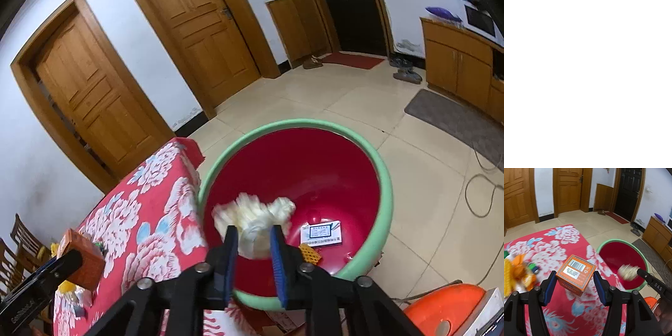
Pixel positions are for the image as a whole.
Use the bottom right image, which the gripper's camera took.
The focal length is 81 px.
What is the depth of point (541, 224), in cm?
152.9
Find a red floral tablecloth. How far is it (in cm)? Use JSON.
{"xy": [553, 248], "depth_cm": 27.8}
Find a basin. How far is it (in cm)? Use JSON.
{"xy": [610, 240], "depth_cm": 33.2}
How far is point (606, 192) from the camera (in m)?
1.81
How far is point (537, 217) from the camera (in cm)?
148.7
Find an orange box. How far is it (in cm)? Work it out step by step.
Position in the image: (577, 270)
Opposite edges: (561, 266), (589, 282)
Apparent size = √((589 - 561)² + (282 - 266)²) = 32 px
Physical size ≈ 4.4 cm
Distance from the camera = focal length · physical size / apparent size = 81 · 4.4 / 32 = 11.1 cm
